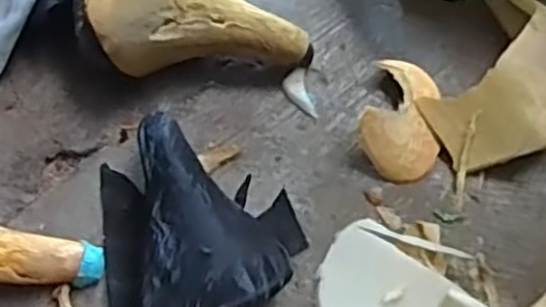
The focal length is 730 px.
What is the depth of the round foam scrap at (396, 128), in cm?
71.2
